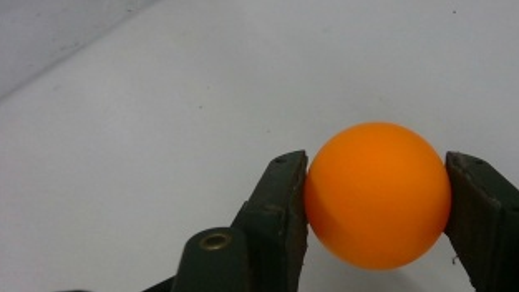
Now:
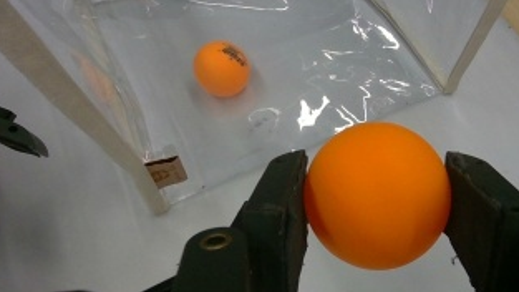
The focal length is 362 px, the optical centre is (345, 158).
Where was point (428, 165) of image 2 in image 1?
moved
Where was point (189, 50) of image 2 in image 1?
out of view
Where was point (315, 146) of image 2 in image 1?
[33, 82]
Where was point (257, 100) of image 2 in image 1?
out of view
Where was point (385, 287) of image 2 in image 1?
[157, 242]
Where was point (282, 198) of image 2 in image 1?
on the gripper
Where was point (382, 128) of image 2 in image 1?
moved
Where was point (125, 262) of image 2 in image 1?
out of view
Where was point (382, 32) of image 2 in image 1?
out of view
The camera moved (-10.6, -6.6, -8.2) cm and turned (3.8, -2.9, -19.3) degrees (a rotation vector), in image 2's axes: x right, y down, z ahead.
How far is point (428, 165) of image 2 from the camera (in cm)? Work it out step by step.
Match in image 1: it moved, so can't triangulate
Depth: about 8.4 cm
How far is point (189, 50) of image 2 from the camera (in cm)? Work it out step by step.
Match in image 1: out of view, so can't triangulate
Depth: about 29.7 cm
